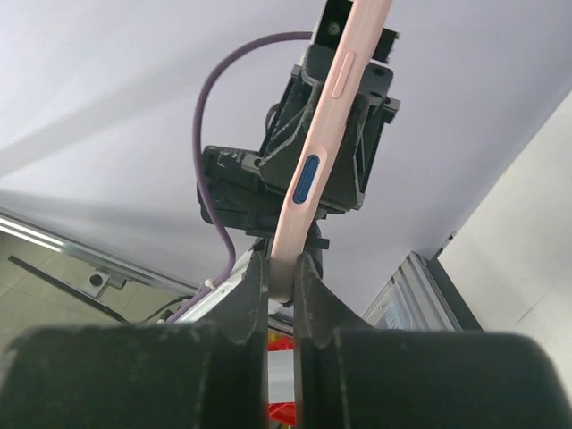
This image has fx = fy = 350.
**Question:** Need depth of the spot at pixel (486, 22) from the camera.
**Answer:** 53.1 centimeters

**Question:** What is the direct line distance between the spot at pixel (499, 139) and the spot at pixel (534, 97)?
**Answer:** 8.0 centimeters

**Question:** Between the spot at pixel (143, 187) and the spot at pixel (534, 97), which is nearer the lens?
**Answer:** The spot at pixel (534, 97)

**Question:** So how far away from us is the spot at pixel (499, 139) in this picture?
**Answer:** 60.9 centimeters

**Question:** Depth reading at the spot at pixel (46, 243)?
**Answer:** 72.7 centimeters

**Question:** Measure the straight-line distance from the spot at pixel (486, 22) to the spot at pixel (79, 88).
**Answer:** 67.1 centimeters

**Question:** Determine the distance from the spot at pixel (46, 243) to the spot at pixel (420, 268).
**Answer:** 76.4 centimeters

**Question:** What's the depth to the spot at pixel (420, 268)?
**Answer:** 66.6 centimeters

